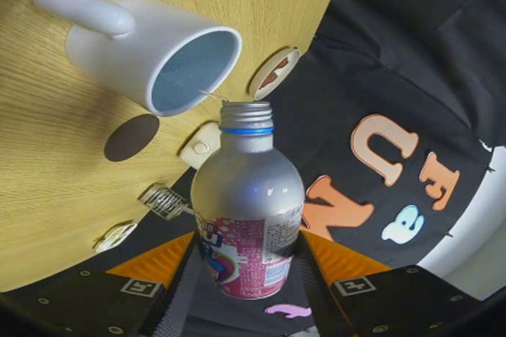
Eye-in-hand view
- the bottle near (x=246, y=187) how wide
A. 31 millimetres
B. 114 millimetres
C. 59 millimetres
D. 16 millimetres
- C.
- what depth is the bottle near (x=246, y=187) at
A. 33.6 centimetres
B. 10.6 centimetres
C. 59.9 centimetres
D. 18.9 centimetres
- B.
